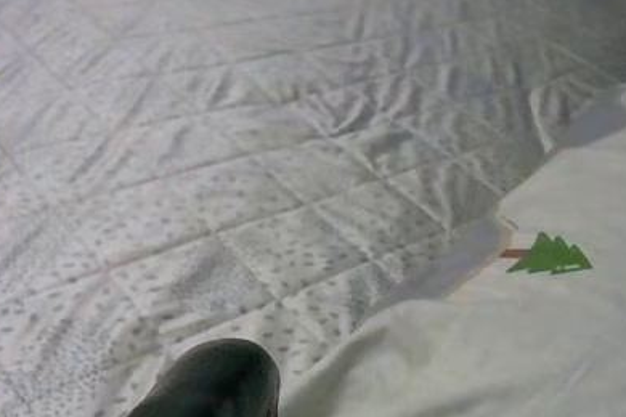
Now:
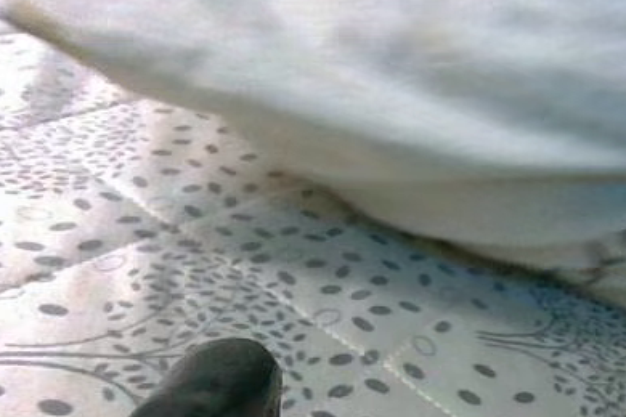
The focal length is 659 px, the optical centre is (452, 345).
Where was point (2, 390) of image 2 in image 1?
out of view
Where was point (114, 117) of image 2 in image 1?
out of view
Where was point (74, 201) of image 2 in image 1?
out of view
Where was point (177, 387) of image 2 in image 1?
on the gripper
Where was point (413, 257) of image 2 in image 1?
out of view
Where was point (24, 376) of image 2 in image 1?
out of view
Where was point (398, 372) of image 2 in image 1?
out of view
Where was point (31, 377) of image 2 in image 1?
out of view
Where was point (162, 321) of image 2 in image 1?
out of view
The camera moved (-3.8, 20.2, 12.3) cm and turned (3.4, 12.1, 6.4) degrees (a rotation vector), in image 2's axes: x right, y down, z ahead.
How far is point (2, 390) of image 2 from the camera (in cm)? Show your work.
Same point in image 1: out of view, so can't triangulate
Depth ~ 18.0 cm
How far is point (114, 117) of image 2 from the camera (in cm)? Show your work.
Same point in image 1: out of view, so can't triangulate
Depth ~ 30.6 cm
